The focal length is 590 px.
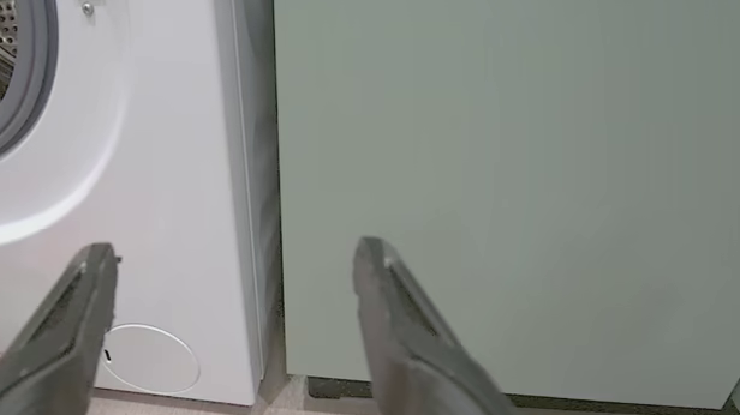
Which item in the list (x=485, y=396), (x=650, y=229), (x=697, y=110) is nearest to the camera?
(x=485, y=396)

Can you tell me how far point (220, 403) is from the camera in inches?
26.93

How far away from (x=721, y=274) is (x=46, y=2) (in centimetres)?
57.6

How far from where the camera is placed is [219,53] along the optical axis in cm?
40.9

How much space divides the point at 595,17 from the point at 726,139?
0.139 meters

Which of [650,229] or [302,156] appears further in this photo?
[650,229]

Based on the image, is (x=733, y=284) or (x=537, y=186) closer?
(x=537, y=186)

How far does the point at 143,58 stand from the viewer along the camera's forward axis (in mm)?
406

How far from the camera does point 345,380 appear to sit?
2.162ft

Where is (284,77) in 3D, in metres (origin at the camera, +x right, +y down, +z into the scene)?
(-0.062, -0.095, 0.425)

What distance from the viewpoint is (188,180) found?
1.547ft

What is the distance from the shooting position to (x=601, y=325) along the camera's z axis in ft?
1.895

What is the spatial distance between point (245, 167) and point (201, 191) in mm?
43

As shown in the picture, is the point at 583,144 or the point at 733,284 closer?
the point at 583,144

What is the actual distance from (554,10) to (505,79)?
0.178 feet

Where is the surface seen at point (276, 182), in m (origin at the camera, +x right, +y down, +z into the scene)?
(-0.084, -0.021, 0.529)

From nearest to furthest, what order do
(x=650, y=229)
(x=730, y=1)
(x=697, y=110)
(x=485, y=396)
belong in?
(x=485, y=396)
(x=730, y=1)
(x=697, y=110)
(x=650, y=229)

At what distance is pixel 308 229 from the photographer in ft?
1.670

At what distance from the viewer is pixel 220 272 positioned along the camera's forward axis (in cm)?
53.3

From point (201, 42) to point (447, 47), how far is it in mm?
171

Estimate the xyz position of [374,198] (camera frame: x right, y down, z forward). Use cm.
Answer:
(0.2, -0.7, 49.2)

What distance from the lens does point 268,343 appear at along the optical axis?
0.657m

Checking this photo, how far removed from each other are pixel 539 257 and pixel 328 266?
0.173 m
